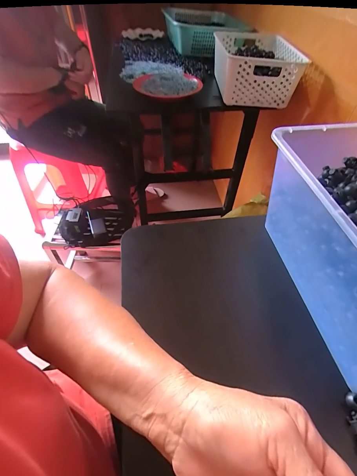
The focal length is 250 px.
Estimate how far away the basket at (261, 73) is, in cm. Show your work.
Edge pixels: (214, 62), (309, 62)
Physical span ≈ 29.9 cm
Span in the image = 309 - 214 = 95 px
Depth = focal length × physical span / span in the image = 250 × 29.9 / 95 = 78.7 cm
